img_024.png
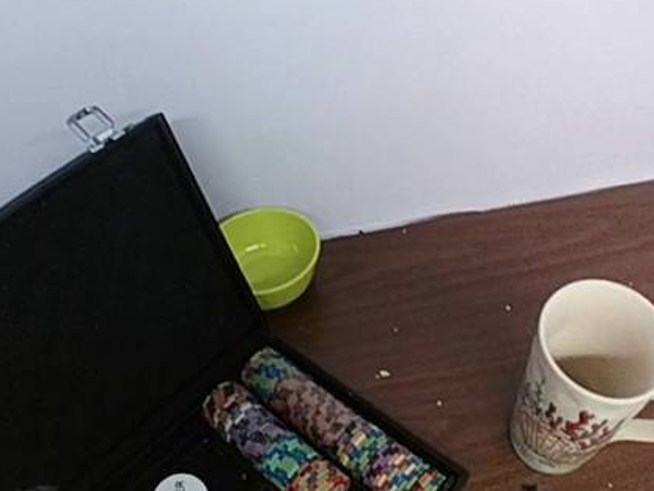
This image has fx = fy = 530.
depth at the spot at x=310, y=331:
48.6cm
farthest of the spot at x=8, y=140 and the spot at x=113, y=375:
the spot at x=8, y=140
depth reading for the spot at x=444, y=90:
48.7cm
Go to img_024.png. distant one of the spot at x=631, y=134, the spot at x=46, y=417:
the spot at x=631, y=134
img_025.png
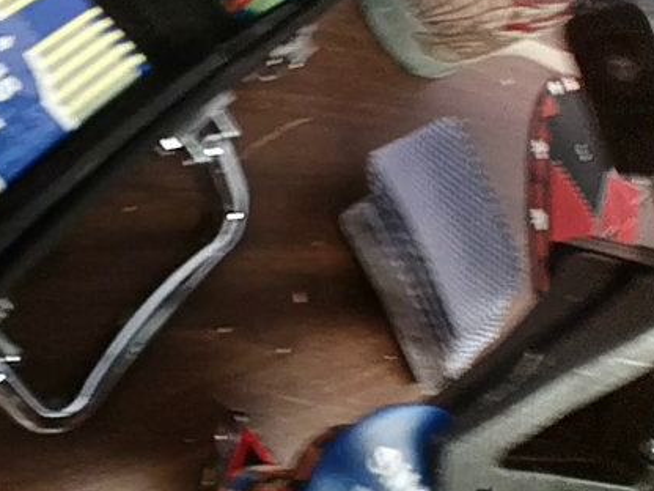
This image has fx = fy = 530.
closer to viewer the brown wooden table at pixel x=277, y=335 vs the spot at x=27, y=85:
the spot at x=27, y=85
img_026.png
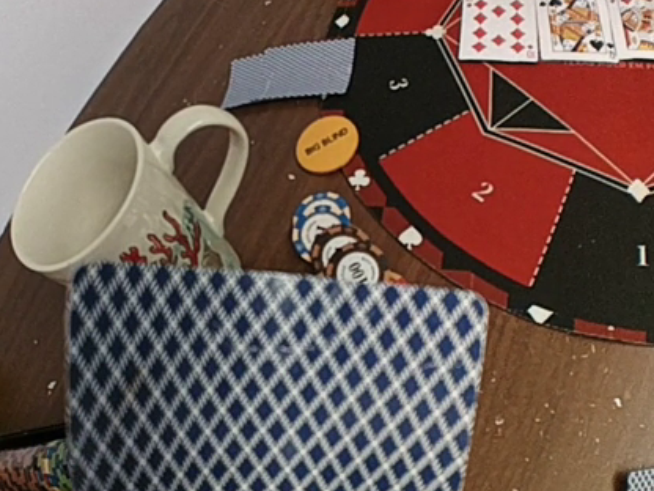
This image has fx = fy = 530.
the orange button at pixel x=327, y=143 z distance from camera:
38.5cm
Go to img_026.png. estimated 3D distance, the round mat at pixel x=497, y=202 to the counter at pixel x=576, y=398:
13.2cm
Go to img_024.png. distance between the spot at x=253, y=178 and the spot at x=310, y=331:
16.1cm
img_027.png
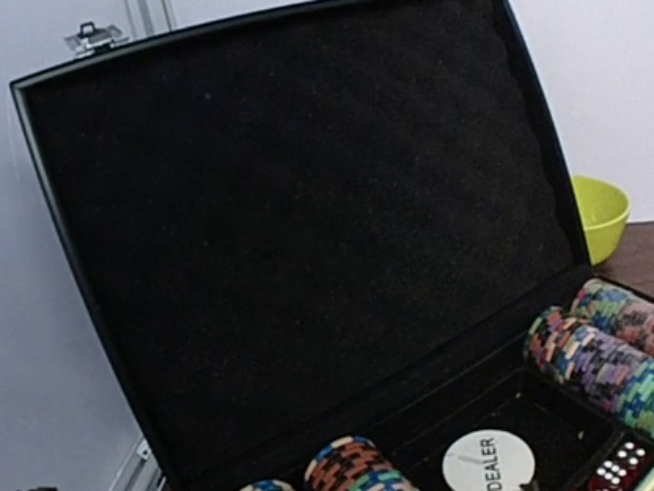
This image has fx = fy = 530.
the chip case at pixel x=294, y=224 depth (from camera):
25.2cm
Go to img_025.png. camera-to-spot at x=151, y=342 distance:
15.8cm
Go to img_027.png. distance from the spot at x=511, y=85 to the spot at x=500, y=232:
9.5cm
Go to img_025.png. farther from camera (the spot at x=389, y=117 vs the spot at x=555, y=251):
the spot at x=389, y=117
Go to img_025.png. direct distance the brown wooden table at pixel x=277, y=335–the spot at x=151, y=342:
4.8cm
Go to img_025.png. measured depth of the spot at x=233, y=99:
20.0cm
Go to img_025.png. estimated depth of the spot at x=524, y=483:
10.8cm
